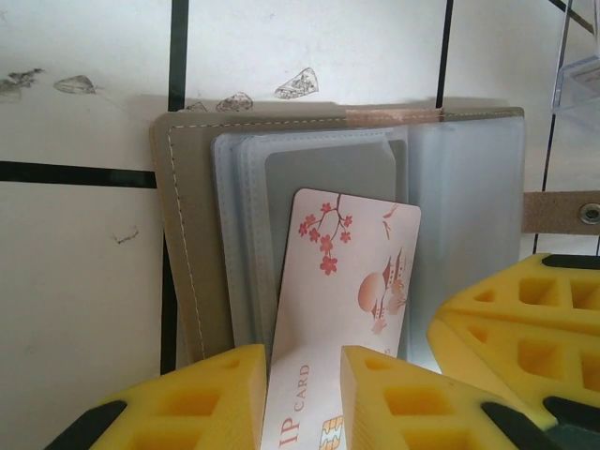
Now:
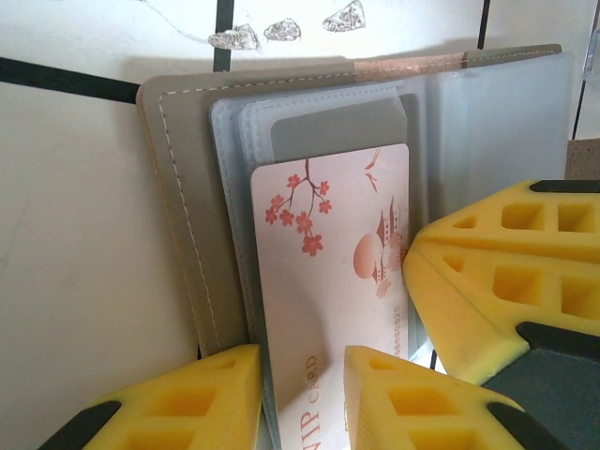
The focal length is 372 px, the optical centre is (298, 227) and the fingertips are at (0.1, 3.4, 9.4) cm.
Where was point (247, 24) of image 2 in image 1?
[198, 103]
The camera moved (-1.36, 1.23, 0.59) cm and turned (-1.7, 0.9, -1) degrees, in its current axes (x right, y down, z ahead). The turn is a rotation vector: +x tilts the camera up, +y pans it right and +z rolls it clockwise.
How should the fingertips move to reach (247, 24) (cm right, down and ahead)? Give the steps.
In image 1: (198, 103)
Lens distortion: small
Without the rotation = (198, 103) rotated by (1.7, -0.9, 1) degrees = (193, 88)
Parallax in y = 88 - 24 = 64 px
Pixels from centre = 88 - 227 = -139 px
Depth = (focal length * move down - pixels from centre * move ahead) / parallax = (372 * 1.23 - (-139) * 0.59) / 64 = (457.56 - (-82.01)) / 64 = 539.57 / 64 = 8.4 cm
Right of the camera = (x - centre x) * depth / focal length = (247 - 298) * 8.4 / 372 = -1.2 cm
Down from the camera = (y - centre y) * depth / focal length = (24 - 227) * 8.4 / 372 = -4.6 cm
From the fingertips = (right, down, depth) - fingertips = (-1.2, -4.6, 8.4) - (0.1, 3.4, 9.4) = (-1.3, -8.0, -1.0) cm
If I closed now, would that point be between the fingertips? no
